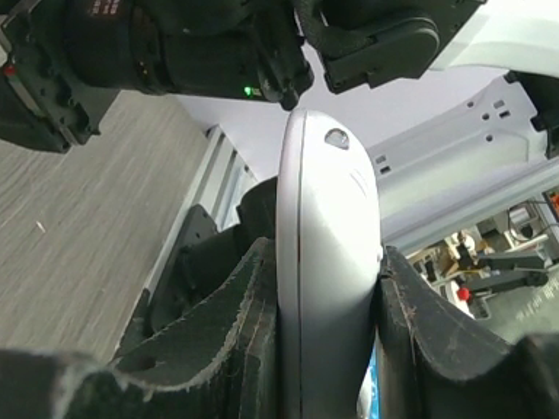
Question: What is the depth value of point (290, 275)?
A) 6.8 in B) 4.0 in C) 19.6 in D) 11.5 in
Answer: B) 4.0 in

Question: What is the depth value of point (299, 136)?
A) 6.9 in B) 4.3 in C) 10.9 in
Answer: B) 4.3 in

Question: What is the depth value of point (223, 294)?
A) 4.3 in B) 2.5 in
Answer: A) 4.3 in

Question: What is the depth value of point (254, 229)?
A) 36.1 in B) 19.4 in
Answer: B) 19.4 in

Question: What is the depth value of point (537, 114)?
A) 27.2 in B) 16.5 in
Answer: B) 16.5 in

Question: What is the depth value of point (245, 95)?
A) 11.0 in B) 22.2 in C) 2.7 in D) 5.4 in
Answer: A) 11.0 in

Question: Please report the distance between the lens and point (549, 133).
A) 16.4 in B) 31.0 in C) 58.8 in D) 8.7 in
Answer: A) 16.4 in

